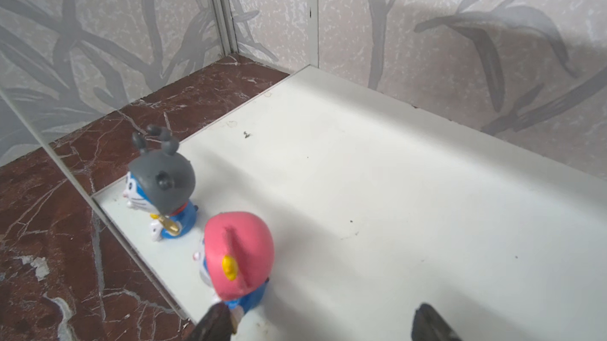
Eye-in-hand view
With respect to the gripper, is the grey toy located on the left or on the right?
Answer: Left
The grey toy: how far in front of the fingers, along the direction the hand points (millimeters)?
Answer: 43 millimeters
